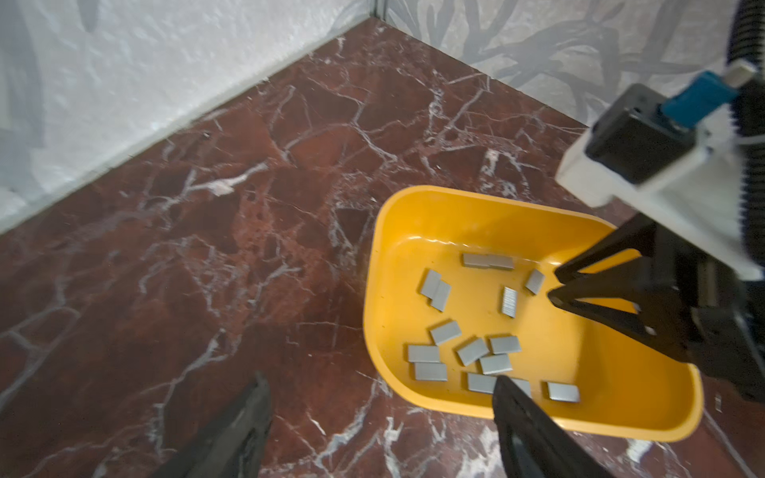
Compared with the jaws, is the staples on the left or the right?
Right
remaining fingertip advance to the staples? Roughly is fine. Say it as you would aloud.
Eleven centimetres
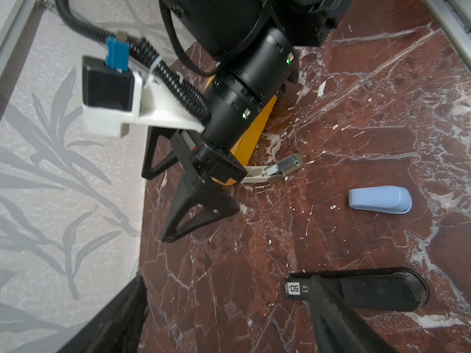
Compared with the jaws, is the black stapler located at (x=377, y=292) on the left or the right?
Right
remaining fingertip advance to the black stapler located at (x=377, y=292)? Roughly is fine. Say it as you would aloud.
Six centimetres
